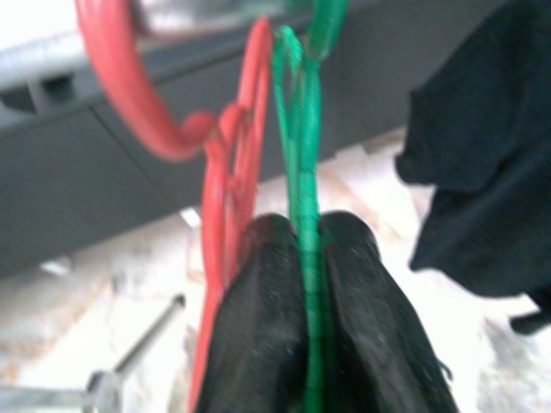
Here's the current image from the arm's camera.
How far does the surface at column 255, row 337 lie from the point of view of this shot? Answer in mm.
55

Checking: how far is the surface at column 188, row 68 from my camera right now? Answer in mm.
466

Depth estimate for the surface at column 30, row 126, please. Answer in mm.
458

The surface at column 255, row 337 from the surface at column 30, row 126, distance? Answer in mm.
534

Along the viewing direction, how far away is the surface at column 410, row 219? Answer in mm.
906

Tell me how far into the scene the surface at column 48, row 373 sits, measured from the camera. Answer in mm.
859

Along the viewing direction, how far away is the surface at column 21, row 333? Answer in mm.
917

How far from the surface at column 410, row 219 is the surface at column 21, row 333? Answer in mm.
1068

